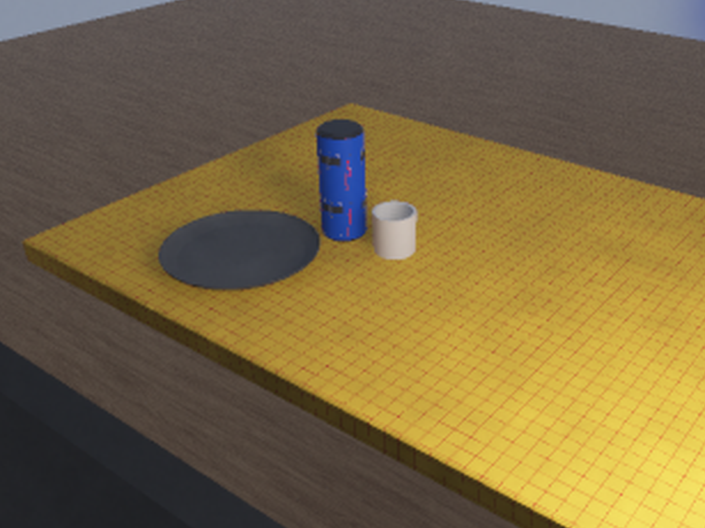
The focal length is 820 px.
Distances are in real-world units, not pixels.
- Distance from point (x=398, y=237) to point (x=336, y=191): 3in
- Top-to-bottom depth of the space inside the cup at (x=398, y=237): 2in
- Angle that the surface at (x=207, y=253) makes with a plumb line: 90 degrees
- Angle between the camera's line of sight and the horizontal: 31 degrees
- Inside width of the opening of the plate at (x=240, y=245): 7in
